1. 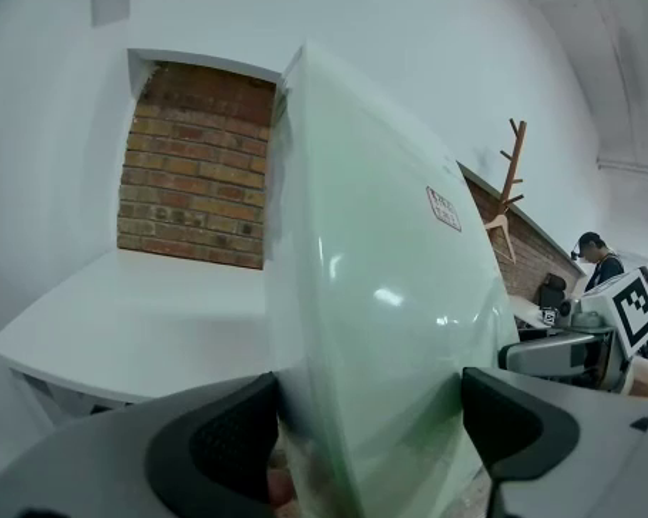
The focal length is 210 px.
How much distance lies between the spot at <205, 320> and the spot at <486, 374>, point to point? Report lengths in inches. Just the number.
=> 25.8
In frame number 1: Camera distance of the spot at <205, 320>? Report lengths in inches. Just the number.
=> 22.4
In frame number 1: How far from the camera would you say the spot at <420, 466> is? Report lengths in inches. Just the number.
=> 2.3
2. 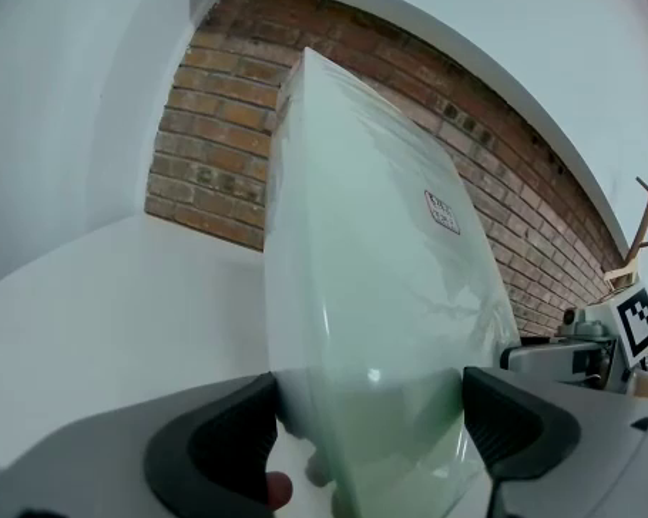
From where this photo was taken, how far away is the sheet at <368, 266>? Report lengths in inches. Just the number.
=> 4.0
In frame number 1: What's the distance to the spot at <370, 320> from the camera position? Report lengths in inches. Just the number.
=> 2.8
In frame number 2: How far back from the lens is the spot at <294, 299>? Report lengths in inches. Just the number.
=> 3.9
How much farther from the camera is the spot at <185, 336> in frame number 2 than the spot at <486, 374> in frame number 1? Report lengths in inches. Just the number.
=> 10.9
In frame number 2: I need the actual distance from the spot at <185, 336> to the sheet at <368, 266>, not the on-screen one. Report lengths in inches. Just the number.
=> 14.8
